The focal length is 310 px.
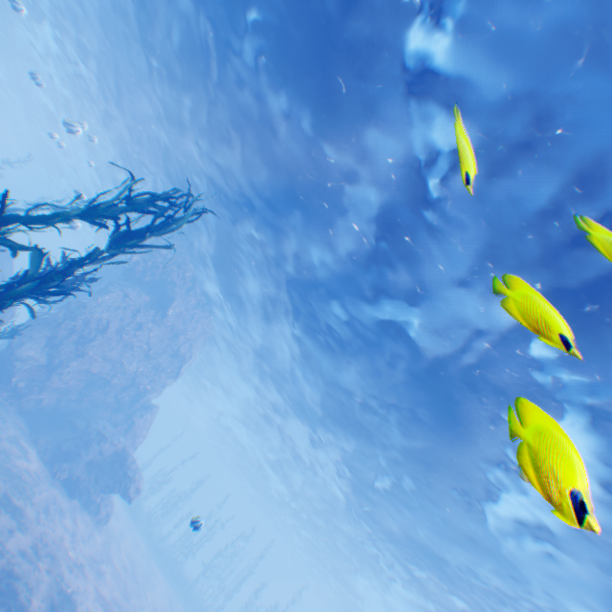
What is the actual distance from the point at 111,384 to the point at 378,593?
31.7m

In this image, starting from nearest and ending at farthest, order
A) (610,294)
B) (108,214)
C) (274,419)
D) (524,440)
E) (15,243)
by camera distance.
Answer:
(524,440), (15,243), (108,214), (610,294), (274,419)

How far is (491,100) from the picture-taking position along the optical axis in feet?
22.7

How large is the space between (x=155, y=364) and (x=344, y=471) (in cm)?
1555

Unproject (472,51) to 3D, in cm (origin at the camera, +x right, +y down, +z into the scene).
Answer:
(368, -562, 675)

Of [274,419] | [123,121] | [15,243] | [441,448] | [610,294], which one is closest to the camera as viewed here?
[15,243]

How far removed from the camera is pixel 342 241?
11.9 meters

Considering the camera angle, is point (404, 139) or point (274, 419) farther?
point (274, 419)

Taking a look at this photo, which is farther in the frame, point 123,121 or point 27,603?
point 123,121

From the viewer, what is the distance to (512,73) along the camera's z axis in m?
6.48

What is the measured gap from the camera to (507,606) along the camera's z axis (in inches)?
621

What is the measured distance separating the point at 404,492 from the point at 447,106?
734 inches

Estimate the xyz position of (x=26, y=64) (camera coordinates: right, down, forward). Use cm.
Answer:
(-2617, -2259, 2862)

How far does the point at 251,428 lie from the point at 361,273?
2731cm

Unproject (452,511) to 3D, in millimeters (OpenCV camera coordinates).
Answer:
(7274, 10165, 15164)

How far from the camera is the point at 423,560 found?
65.3 feet

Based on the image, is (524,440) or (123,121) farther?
(123,121)

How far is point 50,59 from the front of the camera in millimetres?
23984

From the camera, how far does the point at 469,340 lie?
33.2 feet

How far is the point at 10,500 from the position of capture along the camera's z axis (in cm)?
1013

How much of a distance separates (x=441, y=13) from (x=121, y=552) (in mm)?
27729

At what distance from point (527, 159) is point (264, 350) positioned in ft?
58.9

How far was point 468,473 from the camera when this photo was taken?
13.2m
